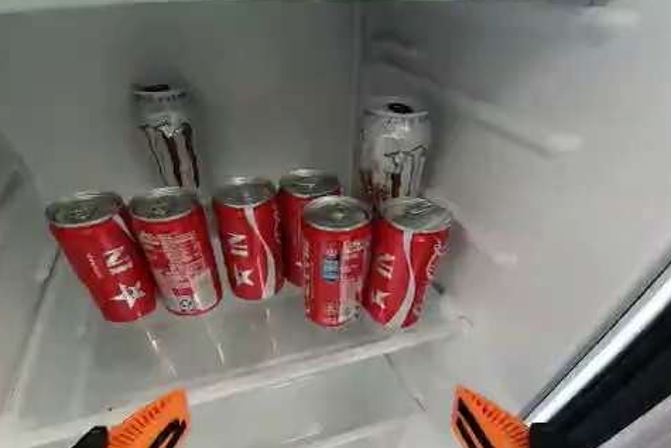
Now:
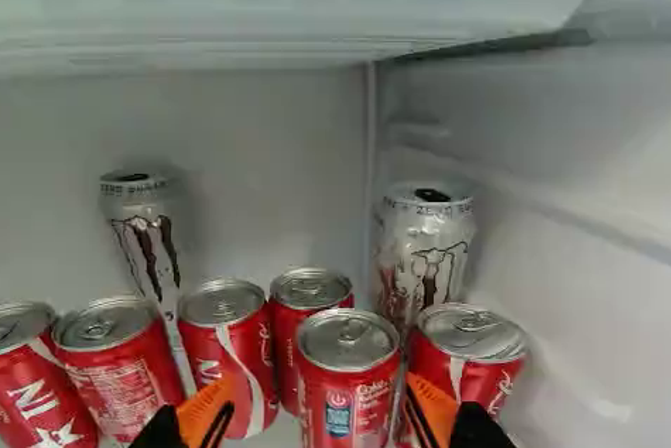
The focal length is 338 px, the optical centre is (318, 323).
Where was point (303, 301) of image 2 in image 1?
[304, 191]
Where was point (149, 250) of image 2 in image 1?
[174, 153]
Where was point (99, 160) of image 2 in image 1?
[122, 71]
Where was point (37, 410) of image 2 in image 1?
[119, 269]
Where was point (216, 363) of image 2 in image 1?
[244, 237]
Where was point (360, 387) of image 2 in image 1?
[346, 242]
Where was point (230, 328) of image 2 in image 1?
[254, 209]
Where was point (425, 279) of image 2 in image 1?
[393, 176]
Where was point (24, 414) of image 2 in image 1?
[111, 271]
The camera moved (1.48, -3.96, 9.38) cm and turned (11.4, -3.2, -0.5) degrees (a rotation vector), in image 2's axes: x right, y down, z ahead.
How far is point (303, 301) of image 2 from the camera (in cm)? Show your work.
In image 1: (304, 191)
Lens distortion: small
Without the rotation = (304, 191) rotated by (-11.4, 3.2, 0.5) degrees = (324, 264)
Parallax in y = 264 − 301 = -37 px
Pixels from centre = 264 − 323 = -59 px
Depth = (focal length × move down − pixels from centre × move ahead) ÷ parallax = (338 × (-3.96) − (-59) × 9.38) ÷ (-37) = (-1338.48 − (-553.42)) ÷ (-37) = -785.06 ÷ (-37) = 21.2 cm
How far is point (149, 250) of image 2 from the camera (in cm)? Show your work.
In image 1: (174, 153)
Lens distortion: small
Without the rotation = (174, 153) rotated by (-11.4, 3.2, 0.5) degrees = (206, 232)
Parallax in x = 206 − 149 = 57 px
Pixels from centre = 206 − 318 = -112 px
Depth = (focal length × move right − pixels from centre × move ahead) ÷ parallax = (338 × 1.48 − (-112) × 9.38) ÷ 57 = (500.24 − (-1050.56)) ÷ 57 = 1550.8 ÷ 57 = 27.2 cm
